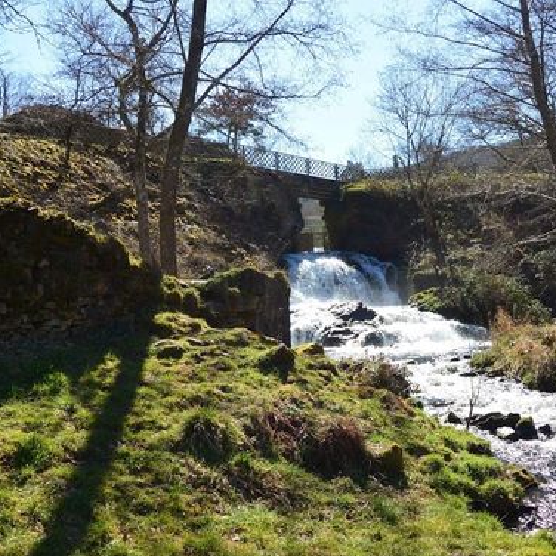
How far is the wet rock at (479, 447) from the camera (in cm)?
968.8
